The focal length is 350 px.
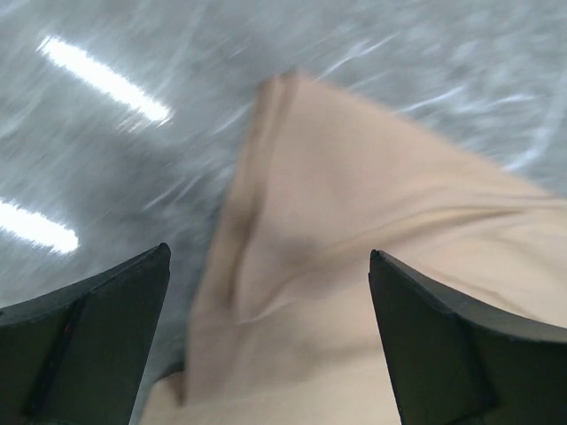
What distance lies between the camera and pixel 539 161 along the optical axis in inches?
11.88

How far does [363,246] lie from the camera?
9.45 inches

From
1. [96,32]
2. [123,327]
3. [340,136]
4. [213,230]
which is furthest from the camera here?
[340,136]

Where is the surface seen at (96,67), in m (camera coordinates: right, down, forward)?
(-0.086, -0.068, 0.159)

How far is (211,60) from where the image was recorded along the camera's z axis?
0.585 ft

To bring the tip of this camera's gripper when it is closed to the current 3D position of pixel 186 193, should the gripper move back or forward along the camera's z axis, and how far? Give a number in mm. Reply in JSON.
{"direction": "forward", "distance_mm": 37}

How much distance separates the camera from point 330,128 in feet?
0.700

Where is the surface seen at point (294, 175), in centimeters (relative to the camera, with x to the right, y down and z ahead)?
(0.7, -2.3, 20.8)

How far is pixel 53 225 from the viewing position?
16.4 centimetres

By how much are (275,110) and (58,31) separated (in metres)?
0.107

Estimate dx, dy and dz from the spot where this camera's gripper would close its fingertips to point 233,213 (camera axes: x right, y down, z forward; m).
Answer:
(-0.022, -0.018, 0.049)

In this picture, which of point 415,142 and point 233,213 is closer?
point 233,213

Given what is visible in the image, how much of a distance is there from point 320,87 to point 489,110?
0.150 m

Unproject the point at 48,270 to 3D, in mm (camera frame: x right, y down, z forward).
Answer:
(-113, 27, 166)

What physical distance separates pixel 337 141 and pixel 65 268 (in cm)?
16.6

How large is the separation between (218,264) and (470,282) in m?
0.221

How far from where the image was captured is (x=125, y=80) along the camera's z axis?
164 millimetres

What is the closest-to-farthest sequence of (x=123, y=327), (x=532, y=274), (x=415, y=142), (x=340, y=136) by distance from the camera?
(x=123, y=327) < (x=340, y=136) < (x=415, y=142) < (x=532, y=274)

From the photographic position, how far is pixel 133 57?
0.164 m

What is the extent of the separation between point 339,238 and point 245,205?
0.229 ft

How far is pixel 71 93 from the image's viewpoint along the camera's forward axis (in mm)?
157

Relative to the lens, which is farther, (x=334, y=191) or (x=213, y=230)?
(x=334, y=191)

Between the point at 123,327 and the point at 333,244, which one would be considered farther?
the point at 333,244

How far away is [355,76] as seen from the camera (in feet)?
0.701

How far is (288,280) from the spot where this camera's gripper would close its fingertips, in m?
0.076

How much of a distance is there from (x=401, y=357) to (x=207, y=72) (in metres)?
0.158

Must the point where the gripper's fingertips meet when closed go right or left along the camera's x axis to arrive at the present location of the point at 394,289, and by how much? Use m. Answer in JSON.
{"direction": "right", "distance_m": 0.044}
